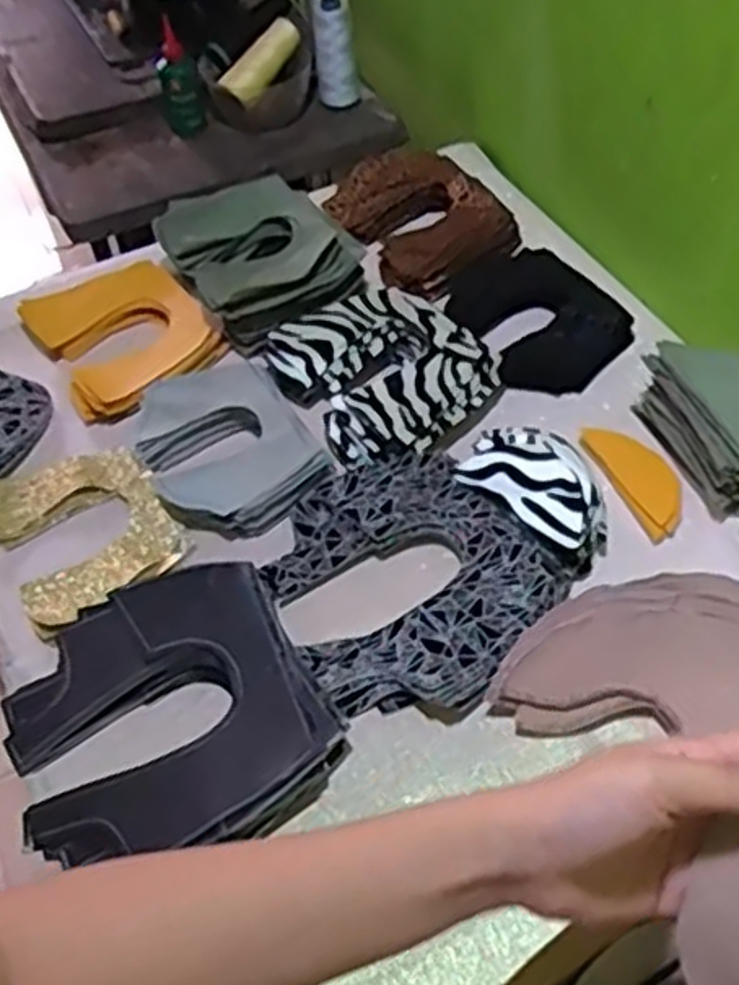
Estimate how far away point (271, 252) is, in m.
0.872
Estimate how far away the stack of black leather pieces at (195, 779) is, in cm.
63.4
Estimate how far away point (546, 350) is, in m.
0.848
